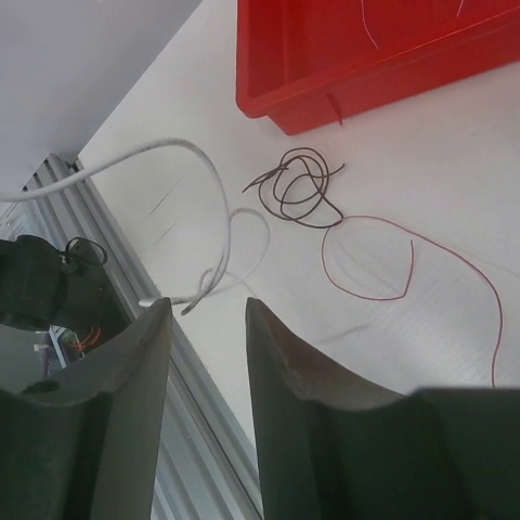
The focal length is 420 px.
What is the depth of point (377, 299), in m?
0.334
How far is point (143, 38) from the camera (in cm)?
63.9
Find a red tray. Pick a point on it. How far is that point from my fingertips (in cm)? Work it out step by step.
Where the fingertips would meet: pixel (205, 315), depth ≈ 14.9 cm
Red tray: pixel (302, 37), depth ≈ 45.4 cm
Forward = object depth − fingertip depth = 45.4 − 14.9 = 30.5 cm
Right of the fingertips ≈ 10.3 cm
Down from the fingertips ≈ -26.5 cm
Distance = √(forward² + right² + down²) = √(30.5² + 10.3² + (-26.5)²) = 41.7 cm
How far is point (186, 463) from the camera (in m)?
0.385
